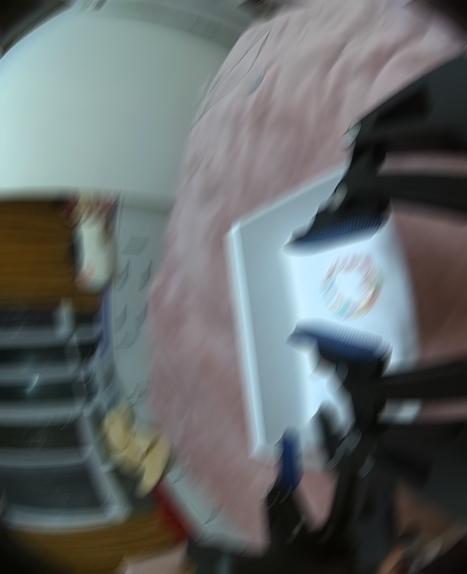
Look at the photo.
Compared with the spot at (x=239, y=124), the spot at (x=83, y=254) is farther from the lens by 780mm.
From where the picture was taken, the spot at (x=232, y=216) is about 404mm away.
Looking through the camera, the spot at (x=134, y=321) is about 1598mm away.
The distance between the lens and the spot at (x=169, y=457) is 1082mm.
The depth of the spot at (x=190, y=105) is 860mm.
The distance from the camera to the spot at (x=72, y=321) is 1800mm.
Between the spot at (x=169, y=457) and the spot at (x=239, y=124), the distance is 1692mm.
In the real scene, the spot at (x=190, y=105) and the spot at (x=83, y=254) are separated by 1103mm, point to point.
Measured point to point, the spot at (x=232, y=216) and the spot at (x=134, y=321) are 1505mm apart.
